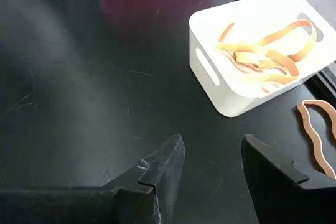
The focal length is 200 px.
[request] How long is a straight line from the fingertips to the white basket at 265,52, in meters? Return JSON.
[reply] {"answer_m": 0.265}
